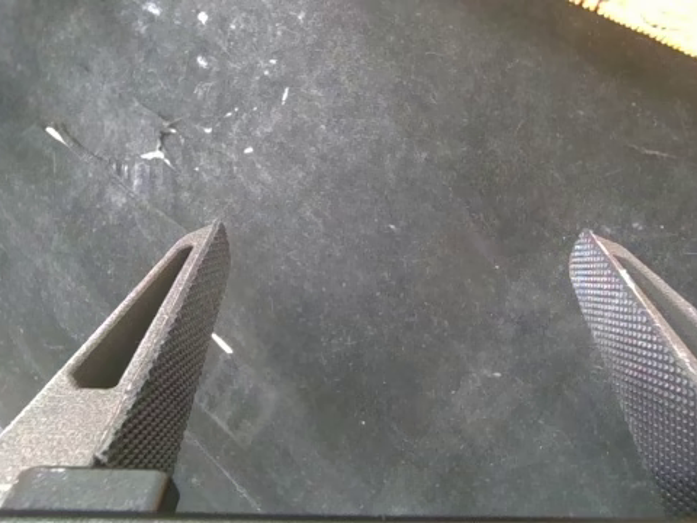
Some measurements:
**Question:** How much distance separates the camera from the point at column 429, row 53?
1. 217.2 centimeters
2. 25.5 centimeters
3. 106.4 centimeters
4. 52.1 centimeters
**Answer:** 2

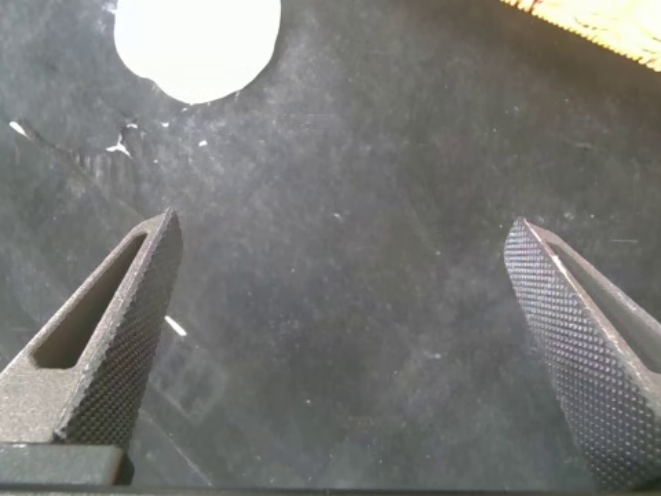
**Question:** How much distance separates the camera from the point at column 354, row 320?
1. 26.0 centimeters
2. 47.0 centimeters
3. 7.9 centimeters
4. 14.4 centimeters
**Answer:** 1

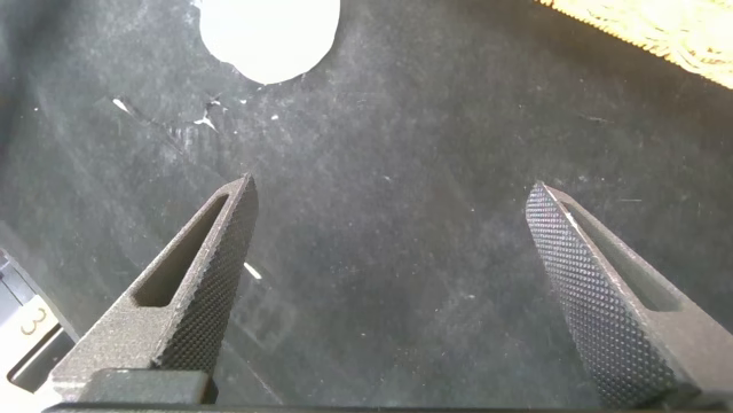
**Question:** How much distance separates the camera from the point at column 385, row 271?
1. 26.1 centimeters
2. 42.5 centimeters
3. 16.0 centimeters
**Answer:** 1

